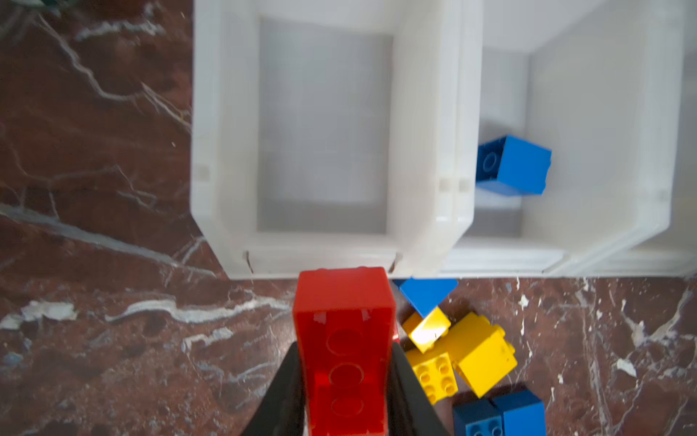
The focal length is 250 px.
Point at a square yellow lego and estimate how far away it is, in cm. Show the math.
Location: (427, 329)
Opposite edges: (411, 339), (443, 313)
Size in the image = √((443 - 411)² + (339 - 313)²) = 41 px
True size ≈ 3.2 cm
Depth = focal length · true size / size in the image = 250 · 3.2 / 41 = 19.5 cm
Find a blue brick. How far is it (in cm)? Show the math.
Location: (475, 416)
Opposite edges: (453, 417), (500, 417)
Size in the image = 500 - 453 = 47 px
True size ≈ 3.7 cm
Depth = focal length · true size / size in the image = 250 · 3.7 / 47 = 19.7 cm
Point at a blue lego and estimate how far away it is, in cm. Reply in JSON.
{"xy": [521, 407], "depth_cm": 20.7}
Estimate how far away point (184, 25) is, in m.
0.172
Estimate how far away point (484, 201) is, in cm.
20.7
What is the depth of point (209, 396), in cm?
18.5
